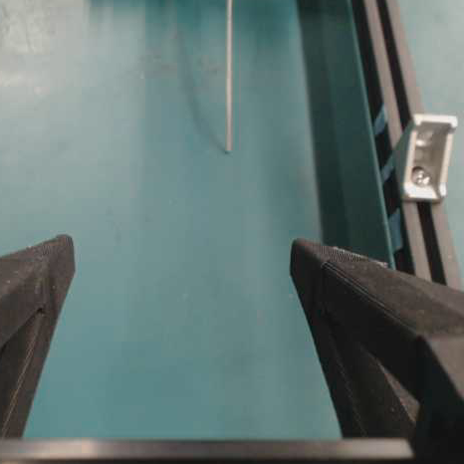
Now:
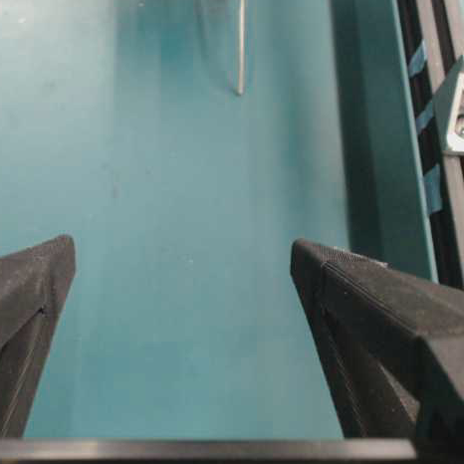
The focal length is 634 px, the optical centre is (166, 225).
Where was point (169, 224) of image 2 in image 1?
[166, 263]
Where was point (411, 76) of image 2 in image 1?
[376, 135]
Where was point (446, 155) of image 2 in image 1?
[405, 201]
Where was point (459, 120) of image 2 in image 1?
[414, 171]
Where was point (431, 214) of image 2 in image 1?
[395, 252]
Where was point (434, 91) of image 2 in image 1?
[394, 147]
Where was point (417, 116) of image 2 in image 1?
[381, 169]
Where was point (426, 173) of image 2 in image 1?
[390, 217]
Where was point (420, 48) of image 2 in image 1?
[382, 112]
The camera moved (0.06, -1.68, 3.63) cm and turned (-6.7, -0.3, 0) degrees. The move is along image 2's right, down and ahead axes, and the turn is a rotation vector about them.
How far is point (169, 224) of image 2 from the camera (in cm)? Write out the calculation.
Match in image 1: (166, 263)
Lens distortion: small
With the camera's turn undone = (166, 263) rotated by (6.7, 0.3, 0) degrees = (169, 189)
Parallax in y = 189 - 224 = -35 px
Pixels from centre = 189 - 225 = -36 px
Depth = (focal length * move down - pixels from centre * move ahead) / parallax = (634 * (-1.68) - (-36) * 3.63) / (-35) = (-1065.12 - (-130.68)) / (-35) = -934.44 / (-35) = 26.7 cm
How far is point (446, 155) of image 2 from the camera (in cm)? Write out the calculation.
Match in image 1: (405, 201)
Lens distortion: small
With the camera's turn undone = (405, 201) rotated by (6.7, 0.3, 0) degrees = (412, 126)
Parallax in x = 412 - 446 = -34 px
Pixels from centre = 412 - 166 = 246 px
Depth = (focal length * move right - pixels from centre * move ahead) / parallax = (634 * 0.06 - 246 * 3.63) / (-34) = (38.04 - 892.98) / (-34) = -854.94 / (-34) = 25.1 cm
